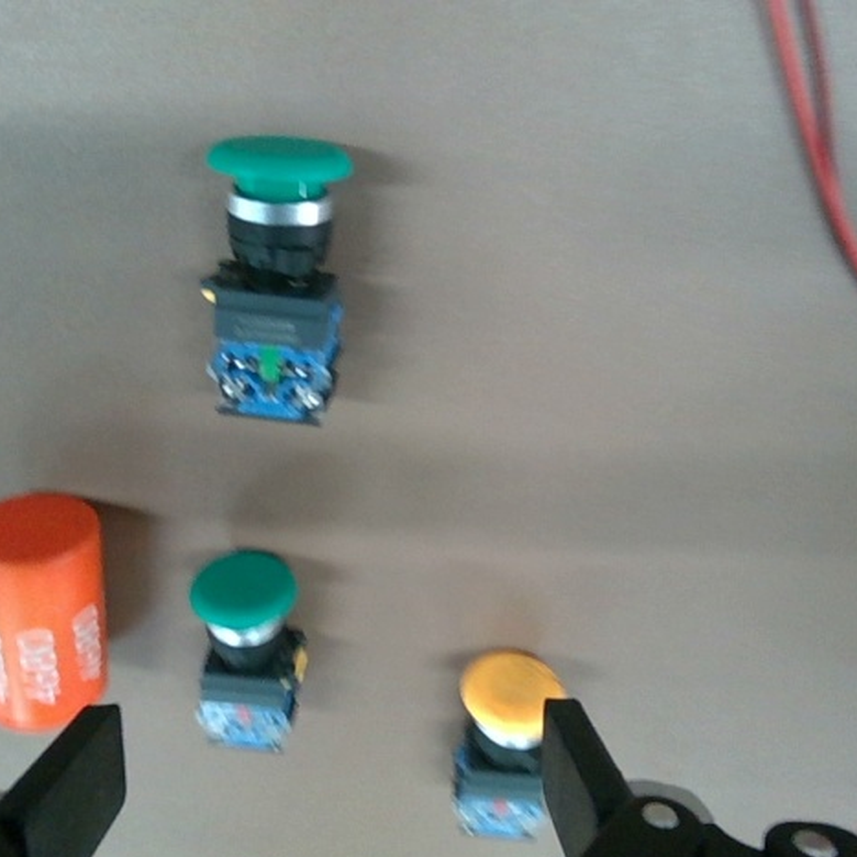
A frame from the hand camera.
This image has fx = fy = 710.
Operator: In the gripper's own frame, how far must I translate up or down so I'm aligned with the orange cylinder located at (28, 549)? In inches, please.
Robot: The gripper's vertical error to the orange cylinder located at (28, 549), expressed in its own frame, is 0.8 inches up.
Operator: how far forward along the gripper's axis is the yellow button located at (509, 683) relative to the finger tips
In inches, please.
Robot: 4.1 inches more.
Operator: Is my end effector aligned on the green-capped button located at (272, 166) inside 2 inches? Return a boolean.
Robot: false
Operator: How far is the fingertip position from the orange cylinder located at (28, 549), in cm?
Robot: I estimate 14.0 centimeters.
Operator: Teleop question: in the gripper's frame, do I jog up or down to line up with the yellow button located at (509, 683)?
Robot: In gripper coordinates, the vertical direction toward the yellow button located at (509, 683) is down.
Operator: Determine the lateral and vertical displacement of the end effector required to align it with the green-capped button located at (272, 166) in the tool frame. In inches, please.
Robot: Move the gripper 0.7 inches to the left and 5.3 inches up.
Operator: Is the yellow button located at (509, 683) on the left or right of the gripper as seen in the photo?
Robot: Right!
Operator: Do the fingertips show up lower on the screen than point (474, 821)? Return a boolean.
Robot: False.
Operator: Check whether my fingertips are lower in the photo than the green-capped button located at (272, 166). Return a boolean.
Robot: True.
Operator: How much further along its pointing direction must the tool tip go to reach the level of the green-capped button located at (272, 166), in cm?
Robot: Roughly 3.5 centimeters ahead of the tips.
